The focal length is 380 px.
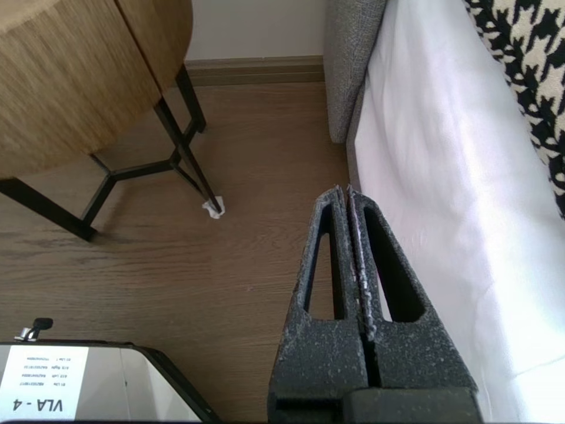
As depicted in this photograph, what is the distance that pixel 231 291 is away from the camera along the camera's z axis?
83.9 cm

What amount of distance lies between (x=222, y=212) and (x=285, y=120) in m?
0.297

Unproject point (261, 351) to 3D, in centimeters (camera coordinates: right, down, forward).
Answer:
(-4.1, 29.2, 79.7)

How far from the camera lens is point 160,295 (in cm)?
85.1

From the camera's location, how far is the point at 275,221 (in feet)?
2.908

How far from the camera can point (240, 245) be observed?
0.872m

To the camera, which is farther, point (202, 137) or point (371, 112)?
point (202, 137)

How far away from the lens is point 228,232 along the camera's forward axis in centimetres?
88.5

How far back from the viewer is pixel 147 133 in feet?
3.240

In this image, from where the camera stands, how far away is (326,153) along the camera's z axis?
3.112ft

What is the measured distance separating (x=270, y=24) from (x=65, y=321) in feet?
2.730

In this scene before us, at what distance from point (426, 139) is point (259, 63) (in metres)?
0.899

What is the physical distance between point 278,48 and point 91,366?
84.0 cm

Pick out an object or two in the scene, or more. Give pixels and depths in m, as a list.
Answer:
- wooden floor (163, 277): 0.864 m

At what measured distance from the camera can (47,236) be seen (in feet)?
3.020

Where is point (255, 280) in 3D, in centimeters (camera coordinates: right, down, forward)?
(-5.6, 15.1, 84.0)

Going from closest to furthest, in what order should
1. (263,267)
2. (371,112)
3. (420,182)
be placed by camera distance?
1. (420,182)
2. (371,112)
3. (263,267)

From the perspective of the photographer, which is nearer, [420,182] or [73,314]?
[420,182]
